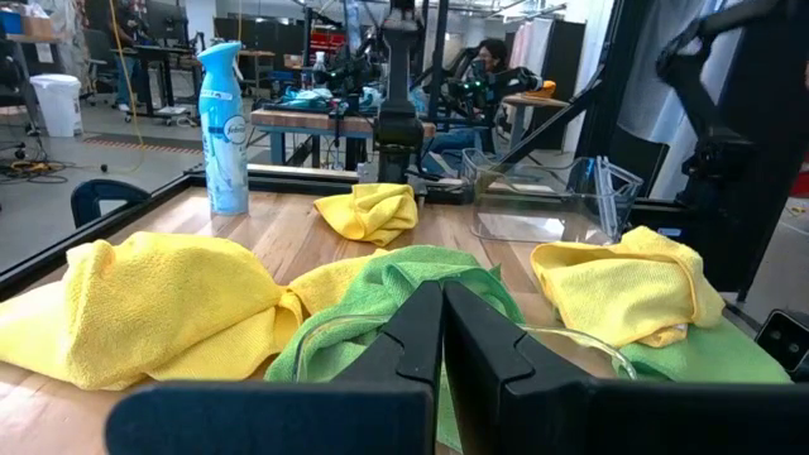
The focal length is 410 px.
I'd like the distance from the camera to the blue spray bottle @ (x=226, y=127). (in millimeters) About 580 mm.
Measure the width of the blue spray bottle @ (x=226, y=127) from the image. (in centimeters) It measures about 6.2 cm.
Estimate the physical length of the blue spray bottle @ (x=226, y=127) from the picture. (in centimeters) I'd put the blue spray bottle @ (x=226, y=127) at 24.1 cm.
